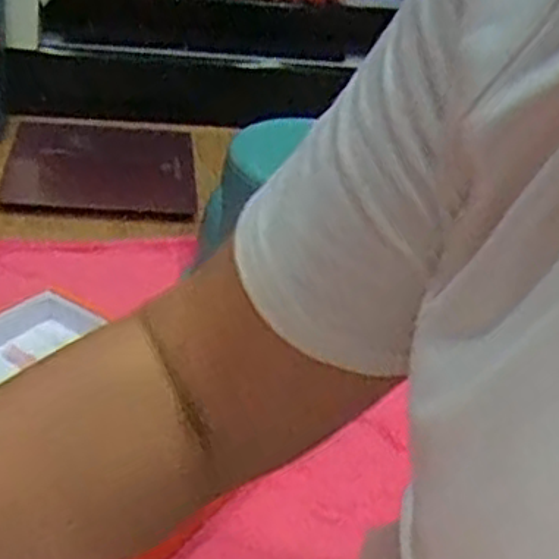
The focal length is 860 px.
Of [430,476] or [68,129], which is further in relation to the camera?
[68,129]

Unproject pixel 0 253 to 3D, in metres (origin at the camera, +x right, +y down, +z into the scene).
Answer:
(-0.331, -0.031, 1.008)

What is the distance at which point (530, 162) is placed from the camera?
0.754 feet

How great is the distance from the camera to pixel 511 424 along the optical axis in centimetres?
22.0

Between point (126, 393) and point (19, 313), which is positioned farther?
point (19, 313)

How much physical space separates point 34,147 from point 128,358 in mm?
1146

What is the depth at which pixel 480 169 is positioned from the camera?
0.239 metres

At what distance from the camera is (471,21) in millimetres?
245

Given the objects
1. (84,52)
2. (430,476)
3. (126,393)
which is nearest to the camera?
(430,476)

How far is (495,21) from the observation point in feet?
0.783

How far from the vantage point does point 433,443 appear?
0.250 metres

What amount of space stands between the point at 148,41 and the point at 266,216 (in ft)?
3.593

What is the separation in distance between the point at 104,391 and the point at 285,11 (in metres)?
1.144

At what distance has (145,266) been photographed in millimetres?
1046

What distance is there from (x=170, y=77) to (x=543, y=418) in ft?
4.454

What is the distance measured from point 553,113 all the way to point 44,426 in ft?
0.619

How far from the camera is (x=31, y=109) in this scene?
134.3 cm

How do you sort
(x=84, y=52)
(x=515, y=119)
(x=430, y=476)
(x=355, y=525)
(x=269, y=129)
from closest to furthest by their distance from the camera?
(x=515, y=119) < (x=430, y=476) < (x=355, y=525) < (x=269, y=129) < (x=84, y=52)

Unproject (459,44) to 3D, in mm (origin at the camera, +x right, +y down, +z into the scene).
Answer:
(51, -67, 245)

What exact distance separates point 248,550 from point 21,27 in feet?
2.946

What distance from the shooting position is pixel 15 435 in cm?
28.4

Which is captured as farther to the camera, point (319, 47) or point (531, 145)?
point (319, 47)

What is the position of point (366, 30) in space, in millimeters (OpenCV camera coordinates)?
(147, -425, 1461)
